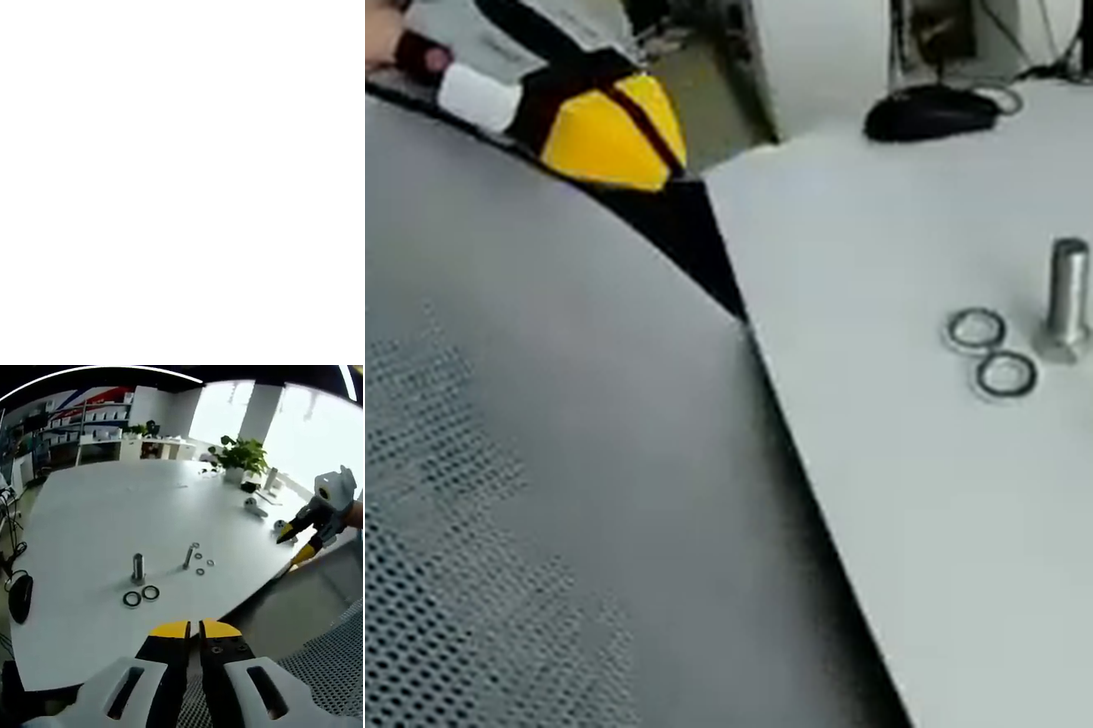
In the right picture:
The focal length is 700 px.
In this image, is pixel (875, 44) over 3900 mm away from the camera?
no
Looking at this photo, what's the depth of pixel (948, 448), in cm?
32 cm
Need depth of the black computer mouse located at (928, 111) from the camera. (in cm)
53 cm
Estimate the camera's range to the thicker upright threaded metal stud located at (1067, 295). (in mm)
312 mm
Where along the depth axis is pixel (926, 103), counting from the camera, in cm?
53 cm
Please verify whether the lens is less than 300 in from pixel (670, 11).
yes
